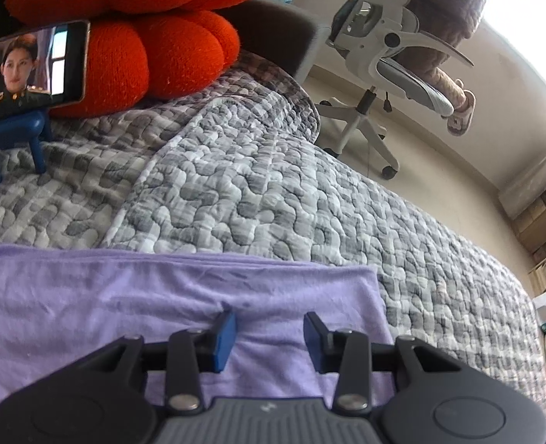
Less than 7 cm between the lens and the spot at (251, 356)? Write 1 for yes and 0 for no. 0
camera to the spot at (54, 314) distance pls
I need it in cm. 12.2 cm.
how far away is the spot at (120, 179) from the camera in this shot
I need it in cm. 20.9 cm.
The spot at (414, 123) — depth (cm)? 178.6 cm.
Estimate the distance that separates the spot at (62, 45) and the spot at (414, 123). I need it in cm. 208.1 cm.
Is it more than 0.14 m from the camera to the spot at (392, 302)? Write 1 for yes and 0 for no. 1
